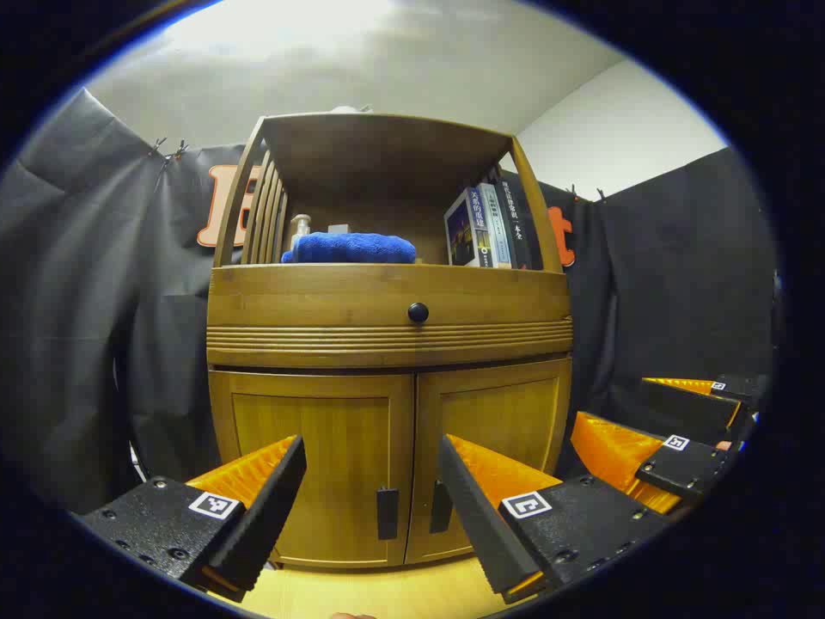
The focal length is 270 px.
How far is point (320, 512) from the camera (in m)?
0.303
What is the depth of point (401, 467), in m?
0.316
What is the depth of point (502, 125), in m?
1.260
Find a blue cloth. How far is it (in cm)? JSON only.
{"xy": [322, 248], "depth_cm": 36.9}
